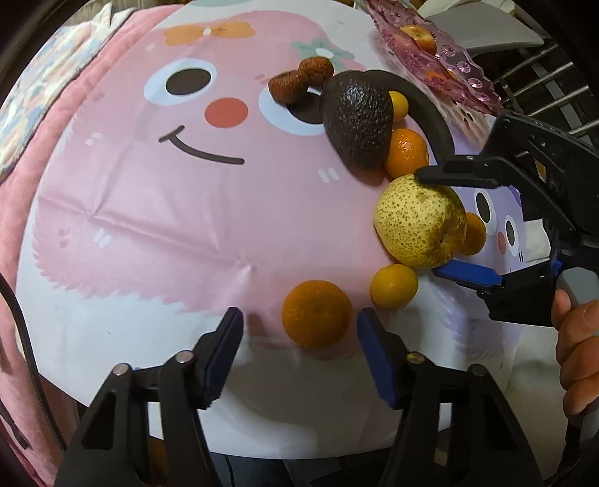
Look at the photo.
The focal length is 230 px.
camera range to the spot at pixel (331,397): 14.7 cm.
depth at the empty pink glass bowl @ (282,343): No empty pink glass bowl in this image.
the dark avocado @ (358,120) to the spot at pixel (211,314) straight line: 15.6 cm.
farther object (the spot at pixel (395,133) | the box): Box not found.
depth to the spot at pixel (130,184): 12.6 cm.
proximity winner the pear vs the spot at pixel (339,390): The pear.
